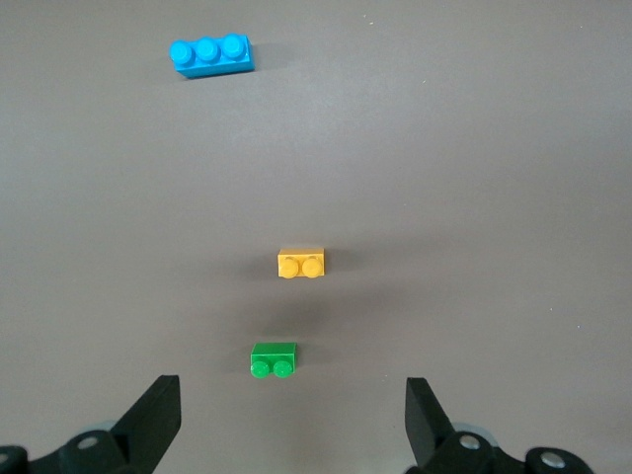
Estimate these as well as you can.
[request] Please check if the yellow block's width goes beyond 7.8cm.
[reply] No
[request] Actual length of the yellow block, please. Round it.
[reply] 6cm
[request] At what distance from the camera does the yellow block appear? Round it.
[reply] 51cm
